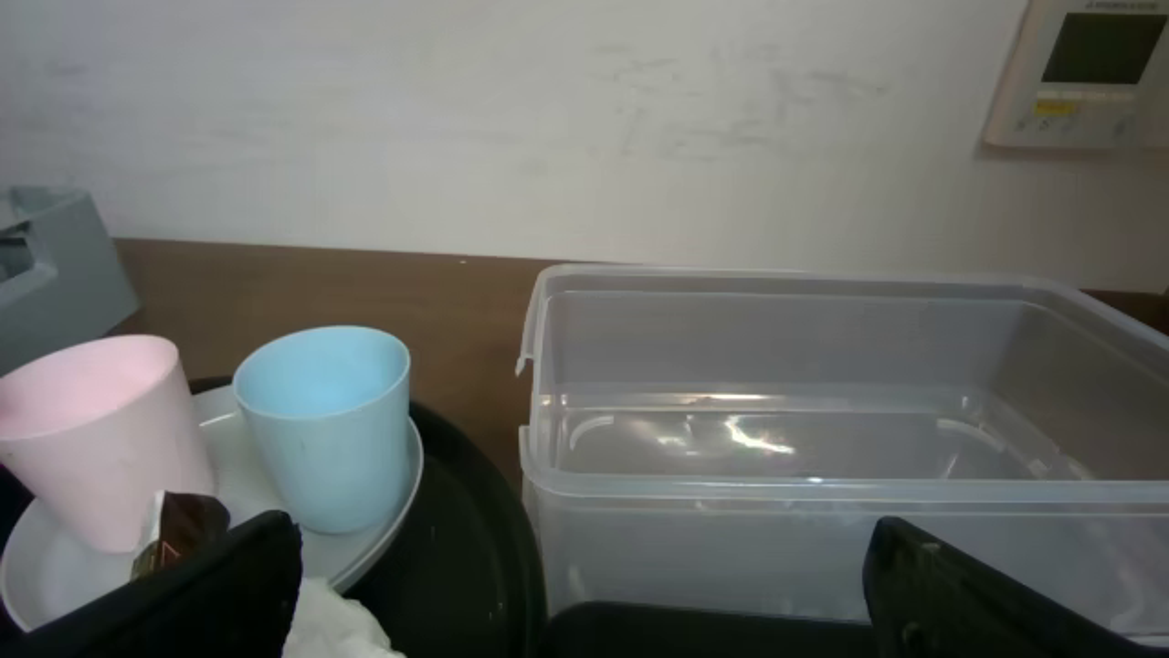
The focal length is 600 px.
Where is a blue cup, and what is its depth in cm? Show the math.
Location: (322, 382)
Opposite edges: (322, 328), (322, 532)
Apparent size = 532 - 328 = 204 px
Actual size ≈ 10.0 cm
Depth = focal length · actual size / apparent size = 600 · 10.0 / 204 = 29.4 cm
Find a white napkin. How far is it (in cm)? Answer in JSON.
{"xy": [335, 631], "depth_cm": 20.9}
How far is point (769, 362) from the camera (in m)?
0.389
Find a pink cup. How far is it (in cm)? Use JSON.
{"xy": [103, 446], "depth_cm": 24.0}
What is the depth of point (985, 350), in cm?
38.4
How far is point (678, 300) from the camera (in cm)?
36.0
